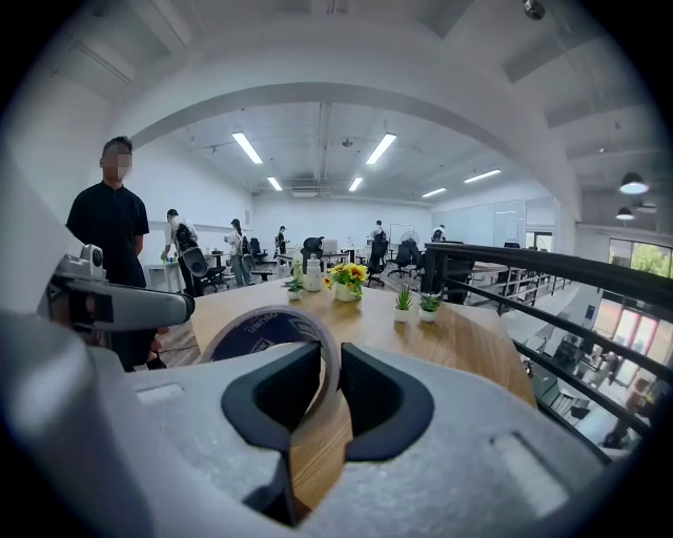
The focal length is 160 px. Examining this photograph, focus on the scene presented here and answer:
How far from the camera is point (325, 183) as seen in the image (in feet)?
18.12

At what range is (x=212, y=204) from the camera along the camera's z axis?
3.66 metres

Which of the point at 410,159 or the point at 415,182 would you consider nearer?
the point at 410,159

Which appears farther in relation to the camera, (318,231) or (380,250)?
(318,231)

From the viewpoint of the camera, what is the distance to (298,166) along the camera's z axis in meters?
4.46

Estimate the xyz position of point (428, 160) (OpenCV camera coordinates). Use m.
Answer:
(2.700, -3.059, 3.637)

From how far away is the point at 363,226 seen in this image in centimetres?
571.1

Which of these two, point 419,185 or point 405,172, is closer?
point 405,172

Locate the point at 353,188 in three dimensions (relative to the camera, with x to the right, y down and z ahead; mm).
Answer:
(693, -2700, 5090)

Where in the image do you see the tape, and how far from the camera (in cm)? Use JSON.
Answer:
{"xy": [264, 325], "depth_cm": 12.5}

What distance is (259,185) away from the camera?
211.85 inches

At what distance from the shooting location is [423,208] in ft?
18.61

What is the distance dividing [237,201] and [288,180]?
78.77 inches

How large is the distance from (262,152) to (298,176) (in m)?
1.84

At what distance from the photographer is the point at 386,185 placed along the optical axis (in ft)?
17.83

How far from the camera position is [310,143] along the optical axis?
3.31 metres

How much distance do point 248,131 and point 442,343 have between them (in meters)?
4.25

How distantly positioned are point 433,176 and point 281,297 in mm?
6097
